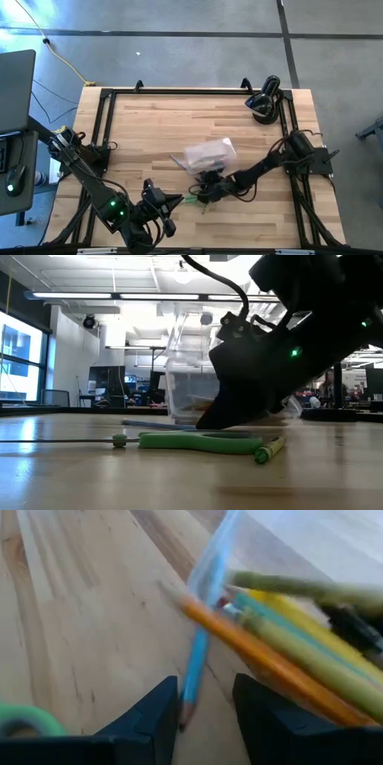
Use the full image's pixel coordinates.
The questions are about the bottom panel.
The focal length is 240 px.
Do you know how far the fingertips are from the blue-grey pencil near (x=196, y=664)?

1.2 centimetres

